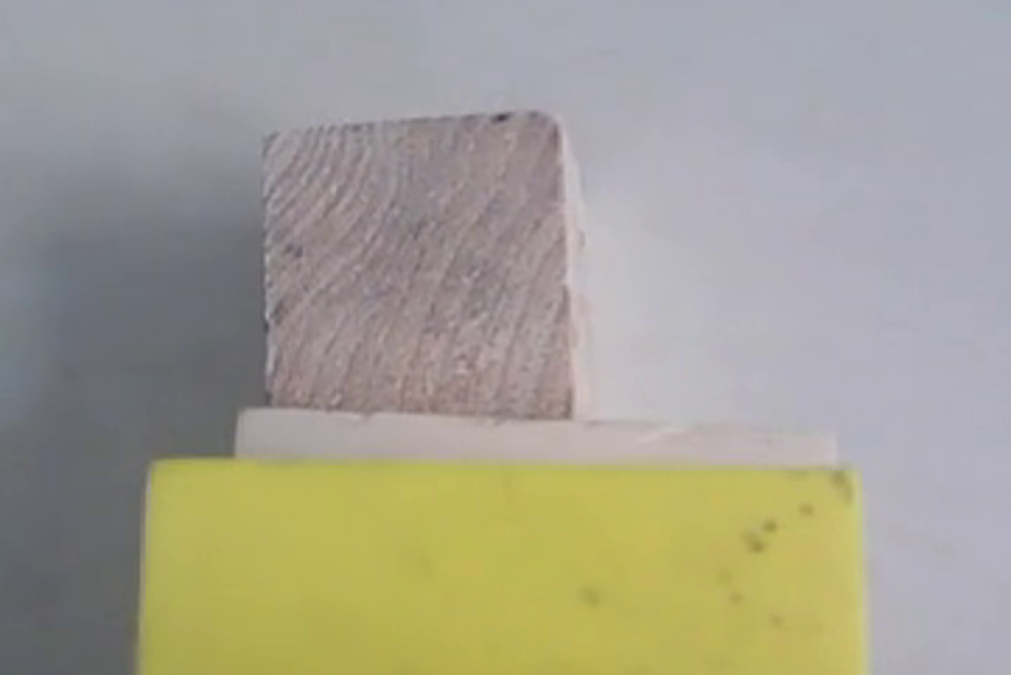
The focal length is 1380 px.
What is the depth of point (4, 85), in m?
0.293
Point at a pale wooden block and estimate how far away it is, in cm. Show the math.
Position in the image: (421, 239)
Endpoints: (268, 270), (576, 265)
Size in the image = sqrt((576 - 268)**2 + (270 - 265)**2) = 308 px
Real size ~ 5.1 cm
Distance from the camera = focal length * real size / size in the image = 1380 * 5.1 / 308 = 22.9 cm
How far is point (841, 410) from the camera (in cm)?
25.7
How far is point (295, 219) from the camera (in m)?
0.227
